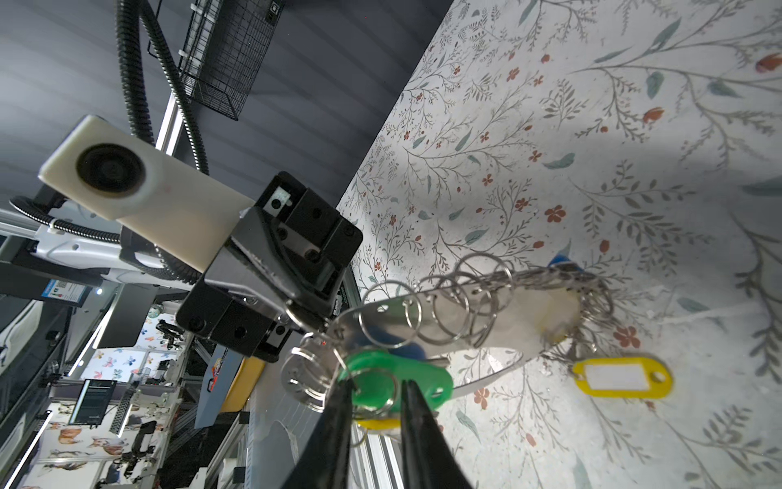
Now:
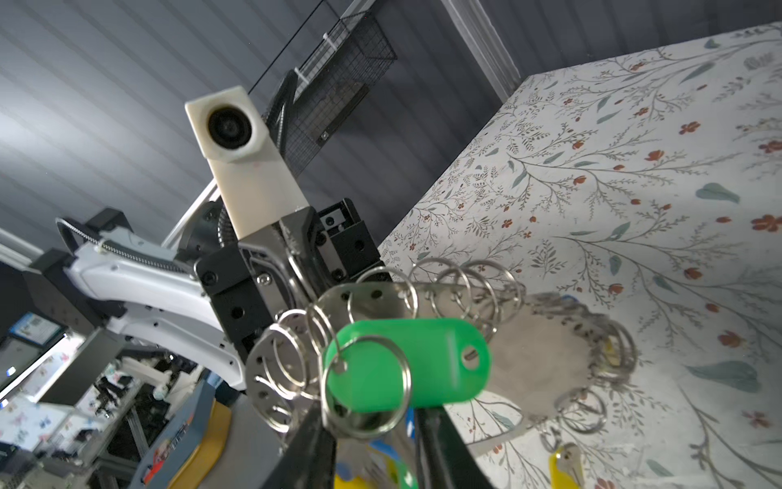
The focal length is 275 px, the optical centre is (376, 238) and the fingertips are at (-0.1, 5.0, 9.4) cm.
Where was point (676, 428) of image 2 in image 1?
[721, 259]
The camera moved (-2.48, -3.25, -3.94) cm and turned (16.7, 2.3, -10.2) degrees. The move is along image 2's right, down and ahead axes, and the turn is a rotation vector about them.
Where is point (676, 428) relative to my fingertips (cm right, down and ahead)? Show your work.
Match in image 1: (721, 259)
Lens distortion: small
Corrected for the turn = (721, 259) rotated by (-16.7, -2.3, 10.2) degrees = (710, 406)
Disparity in x = 710 - 676 = 34 px
Pixels from centre = 710 - 376 = 334 px
Depth = (focal length · move right - pixels from centre · move ahead) / disparity = (275 · (-2.48) - 334 · (-3.94)) / 34 = (-682 - (-1315.96)) / 34 = 633.96 / 34 = 18.6 cm
Right of the camera ≈ 20.4 cm
Down from the camera ≈ 12.1 cm
From the fingertips = (right, down, depth) - fingertips = (20.4, 12.1, 18.6) - (-0.1, 5.0, 9.4) = (20.5, 7.1, 9.2) cm
Between the fingers? no
